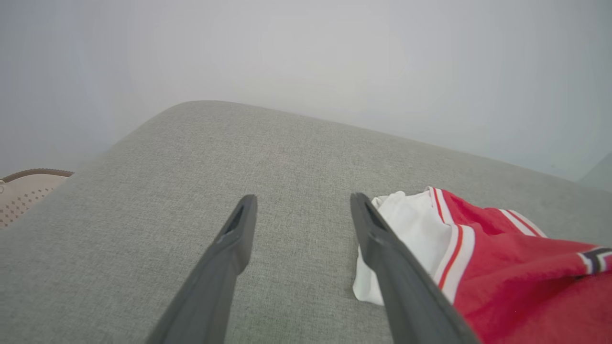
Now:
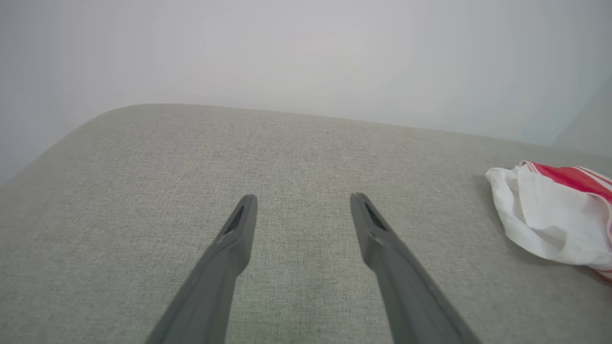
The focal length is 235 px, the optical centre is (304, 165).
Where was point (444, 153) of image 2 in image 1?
[472, 173]
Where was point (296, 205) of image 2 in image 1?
[347, 197]
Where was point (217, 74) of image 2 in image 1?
[274, 81]
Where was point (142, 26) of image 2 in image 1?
[218, 34]
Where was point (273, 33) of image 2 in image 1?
[328, 51]
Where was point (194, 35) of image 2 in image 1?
[261, 46]
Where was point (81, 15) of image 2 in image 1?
[169, 18]
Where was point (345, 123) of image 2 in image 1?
[385, 136]
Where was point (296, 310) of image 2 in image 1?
[349, 270]
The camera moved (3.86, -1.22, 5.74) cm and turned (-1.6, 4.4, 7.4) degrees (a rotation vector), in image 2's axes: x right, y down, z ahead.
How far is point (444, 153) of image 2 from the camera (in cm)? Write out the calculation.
Match in image 1: (472, 173)
Lens distortion: small
With the camera's turn undone = (472, 173) rotated by (1.6, -4.4, -7.4) degrees = (445, 147)
Shift in y = 147 - 153 = -6 px, too small to triangulate
Estimated depth ≈ 30.4 cm
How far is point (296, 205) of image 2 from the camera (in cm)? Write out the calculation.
Match in image 1: (347, 197)
Lens distortion: small
With the camera's turn undone = (347, 197) rotated by (1.6, -4.4, -7.4) degrees = (332, 185)
Shift in x = 332 - 296 = 36 px
Pixels from centre = 332 - 304 = 28 px
Depth = (focal length · move right - pixels from centre · move ahead) / shift = (235 · 3.86 - 28 · 5.74) / 36 = (907.1 - 160.72) / 36 = 746.38 / 36 = 20.7 cm
